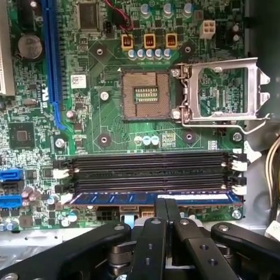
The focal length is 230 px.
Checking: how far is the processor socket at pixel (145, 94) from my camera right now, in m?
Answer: The processor socket at pixel (145, 94) has a depth from the camera of 0.20 m.
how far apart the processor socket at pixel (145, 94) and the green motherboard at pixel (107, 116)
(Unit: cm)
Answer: The processor socket at pixel (145, 94) and the green motherboard at pixel (107, 116) are 4 cm apart.
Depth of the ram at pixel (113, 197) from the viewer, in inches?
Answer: Along the camera's viewing axis, the ram at pixel (113, 197) is 8 in out.
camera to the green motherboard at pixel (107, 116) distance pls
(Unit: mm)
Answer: The green motherboard at pixel (107, 116) appears at a camera distance of 201 mm.
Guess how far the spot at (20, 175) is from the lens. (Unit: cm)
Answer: The camera sees the spot at (20, 175) at a depth of 20 cm.
